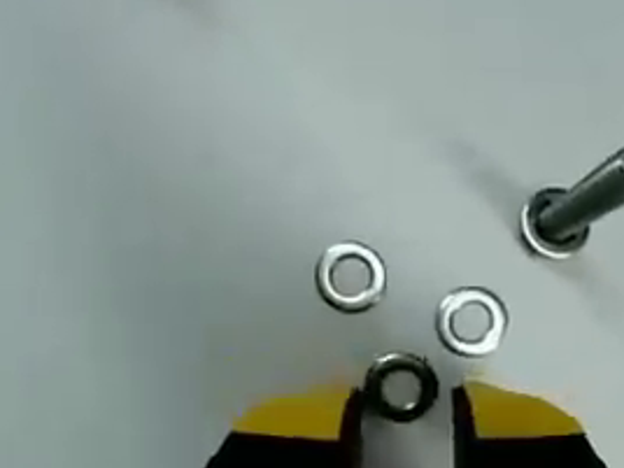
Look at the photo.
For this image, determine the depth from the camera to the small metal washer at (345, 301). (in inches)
roughly 5.2 inches
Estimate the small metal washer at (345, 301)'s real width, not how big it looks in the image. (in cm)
roughly 1.9 centimeters
